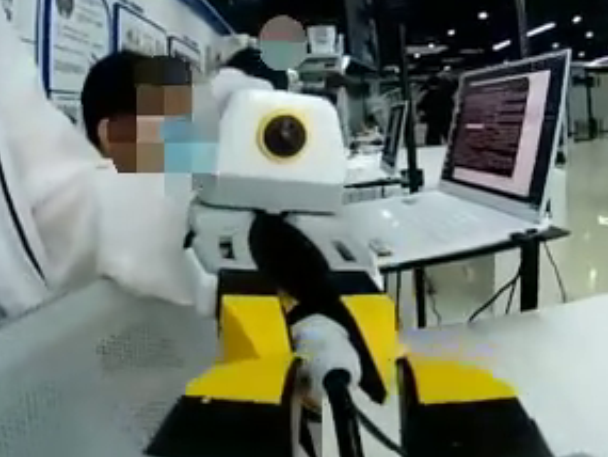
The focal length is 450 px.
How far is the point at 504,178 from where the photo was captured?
627mm

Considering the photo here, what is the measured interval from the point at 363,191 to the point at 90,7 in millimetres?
1859

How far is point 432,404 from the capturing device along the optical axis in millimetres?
89

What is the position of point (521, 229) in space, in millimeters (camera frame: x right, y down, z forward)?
(280, 8, 537)

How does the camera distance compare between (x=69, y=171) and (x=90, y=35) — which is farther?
(x=90, y=35)

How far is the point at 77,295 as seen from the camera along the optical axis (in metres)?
0.246

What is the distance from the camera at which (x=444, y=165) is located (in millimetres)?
841

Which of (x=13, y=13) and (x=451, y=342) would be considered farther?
(x=13, y=13)

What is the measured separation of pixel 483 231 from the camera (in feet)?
1.872

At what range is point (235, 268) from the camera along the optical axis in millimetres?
196

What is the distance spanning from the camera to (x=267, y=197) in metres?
0.229

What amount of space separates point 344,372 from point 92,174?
24.0cm

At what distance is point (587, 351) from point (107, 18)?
271.0 centimetres

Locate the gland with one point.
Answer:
(318, 351)

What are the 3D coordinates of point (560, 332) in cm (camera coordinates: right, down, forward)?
(34.2, 15.4, 53.5)

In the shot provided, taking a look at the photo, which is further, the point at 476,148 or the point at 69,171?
the point at 476,148

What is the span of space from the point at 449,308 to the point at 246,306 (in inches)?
78.73

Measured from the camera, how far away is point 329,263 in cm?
20.6
